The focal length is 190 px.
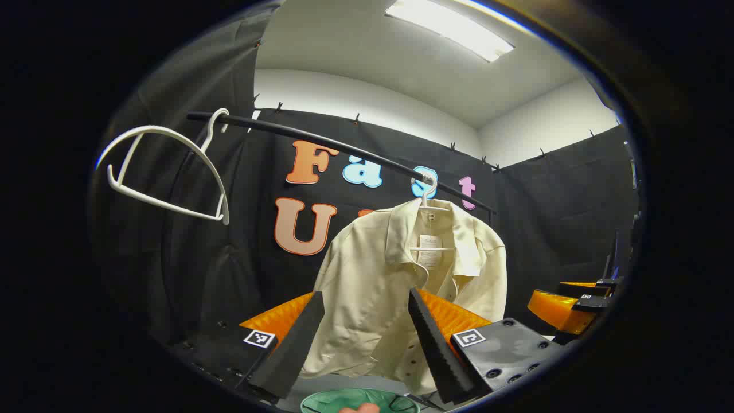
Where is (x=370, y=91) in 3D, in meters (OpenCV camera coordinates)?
(0.041, -1.299, 1.451)

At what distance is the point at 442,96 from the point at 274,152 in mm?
1855

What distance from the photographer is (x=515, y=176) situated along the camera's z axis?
3.286ft

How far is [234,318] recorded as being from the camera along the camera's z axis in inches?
25.83

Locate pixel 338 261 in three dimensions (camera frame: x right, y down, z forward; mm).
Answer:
(-57, 120, 349)

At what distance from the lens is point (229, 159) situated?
783mm

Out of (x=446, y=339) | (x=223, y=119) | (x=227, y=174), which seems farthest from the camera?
(x=227, y=174)

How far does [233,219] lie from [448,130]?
211.2cm

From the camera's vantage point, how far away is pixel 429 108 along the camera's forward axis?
1.68 metres

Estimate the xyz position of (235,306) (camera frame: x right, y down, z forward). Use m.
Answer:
(-0.742, 0.624, 0.696)

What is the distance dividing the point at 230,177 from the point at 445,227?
107.0 centimetres

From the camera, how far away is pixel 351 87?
4.548 ft

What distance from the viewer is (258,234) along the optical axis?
2.908ft

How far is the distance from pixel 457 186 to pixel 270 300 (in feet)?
4.58

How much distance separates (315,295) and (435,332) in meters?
0.10

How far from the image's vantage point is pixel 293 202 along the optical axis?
91.8cm

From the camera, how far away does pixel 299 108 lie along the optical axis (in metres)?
1.16

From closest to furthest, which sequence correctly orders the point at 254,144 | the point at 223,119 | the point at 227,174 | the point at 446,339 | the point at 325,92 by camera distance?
the point at 446,339 → the point at 223,119 → the point at 227,174 → the point at 254,144 → the point at 325,92

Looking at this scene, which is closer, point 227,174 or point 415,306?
point 415,306

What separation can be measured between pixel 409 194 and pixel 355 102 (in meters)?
1.08

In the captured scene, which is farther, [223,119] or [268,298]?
[268,298]

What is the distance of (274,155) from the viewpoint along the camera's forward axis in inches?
37.18

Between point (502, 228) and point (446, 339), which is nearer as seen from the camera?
point (446, 339)
